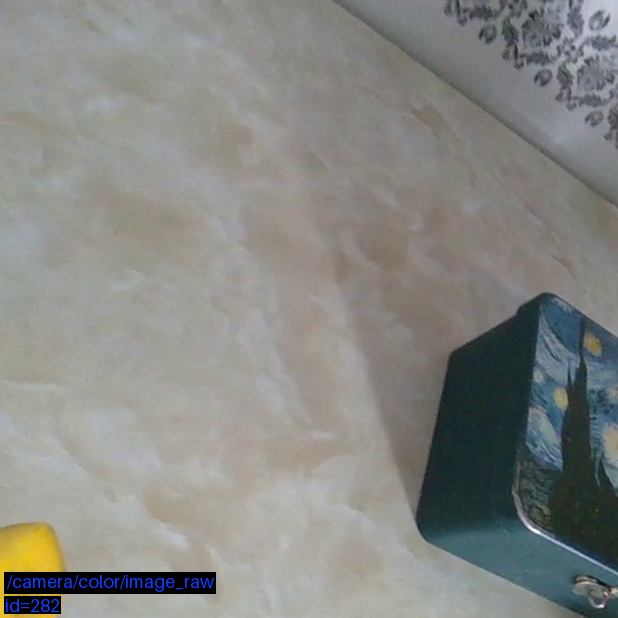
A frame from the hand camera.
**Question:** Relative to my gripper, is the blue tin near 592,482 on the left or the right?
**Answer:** Right.

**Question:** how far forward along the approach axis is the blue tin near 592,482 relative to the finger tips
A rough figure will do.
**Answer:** 0.14 m.

